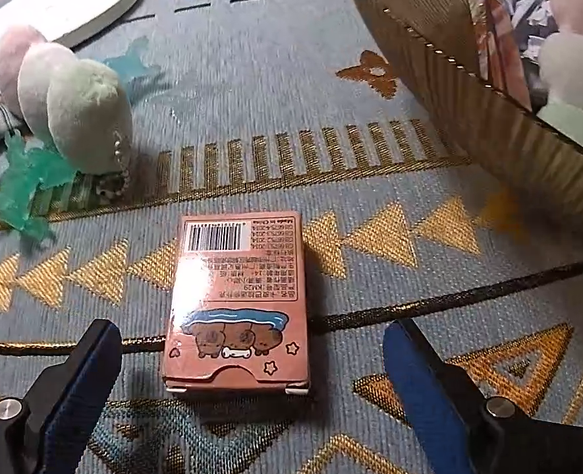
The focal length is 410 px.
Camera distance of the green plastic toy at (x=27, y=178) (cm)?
14.9 cm
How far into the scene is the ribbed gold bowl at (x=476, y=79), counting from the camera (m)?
0.084 m
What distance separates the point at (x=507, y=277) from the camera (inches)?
5.4 in
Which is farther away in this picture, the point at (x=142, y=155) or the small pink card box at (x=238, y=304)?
the point at (x=142, y=155)
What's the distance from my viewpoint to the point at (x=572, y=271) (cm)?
13.6 cm
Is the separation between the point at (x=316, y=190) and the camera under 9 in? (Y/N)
Y
